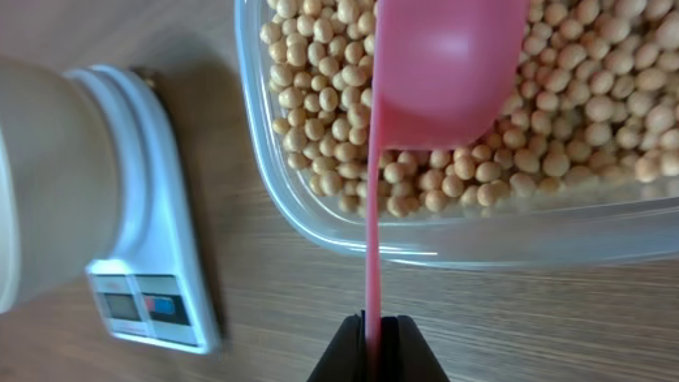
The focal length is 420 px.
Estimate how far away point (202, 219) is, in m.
0.296
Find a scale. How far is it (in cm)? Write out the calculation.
Pixel: (145, 280)
Edge pixels: (98, 65), (162, 346)
Apparent size = √((162 - 98)² + (346 - 65)²) = 288 px
Actual size ≈ 21.5 cm
Distance from the camera = focal length · actual size / apparent size = 420 · 21.5 / 288 = 31.4 cm
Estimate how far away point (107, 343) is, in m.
0.423
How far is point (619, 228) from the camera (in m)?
0.093
